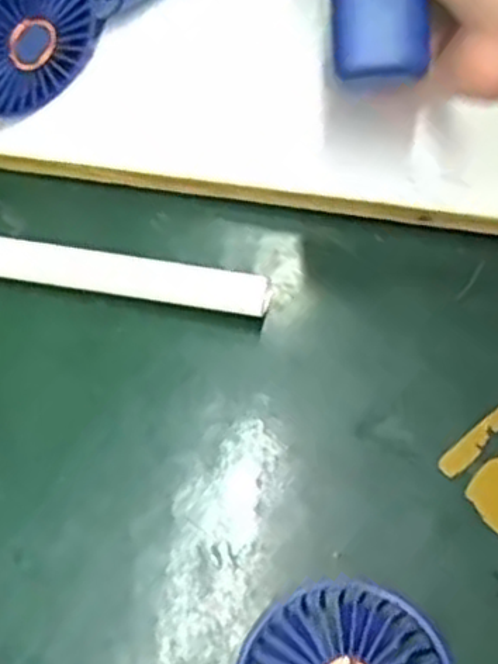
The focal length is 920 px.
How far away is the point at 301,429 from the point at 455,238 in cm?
13.9

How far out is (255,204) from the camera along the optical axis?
1.621 ft

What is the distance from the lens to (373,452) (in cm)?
44.9

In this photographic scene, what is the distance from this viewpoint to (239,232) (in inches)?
19.23

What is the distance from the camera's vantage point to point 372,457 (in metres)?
0.447

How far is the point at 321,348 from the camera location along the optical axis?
46.3 centimetres

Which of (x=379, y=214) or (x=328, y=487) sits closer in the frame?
(x=328, y=487)

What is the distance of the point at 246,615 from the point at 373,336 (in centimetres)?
15.0

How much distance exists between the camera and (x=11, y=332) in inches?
18.40

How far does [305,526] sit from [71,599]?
11.2 centimetres

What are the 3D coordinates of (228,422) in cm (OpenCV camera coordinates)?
(-1.0, 4.4, 45.2)

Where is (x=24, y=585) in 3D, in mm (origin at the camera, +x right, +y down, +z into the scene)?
(-101, 115, 423)

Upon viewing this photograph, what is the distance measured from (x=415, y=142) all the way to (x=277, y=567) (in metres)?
0.234

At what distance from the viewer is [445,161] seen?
485 mm

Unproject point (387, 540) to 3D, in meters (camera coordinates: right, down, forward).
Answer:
(0.065, 0.098, 0.434)

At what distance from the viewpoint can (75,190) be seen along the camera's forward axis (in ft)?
1.633

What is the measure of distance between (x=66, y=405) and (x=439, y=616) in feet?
0.664

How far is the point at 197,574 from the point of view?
0.427m

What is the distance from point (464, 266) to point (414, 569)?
16.3 cm

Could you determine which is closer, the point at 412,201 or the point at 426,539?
the point at 426,539
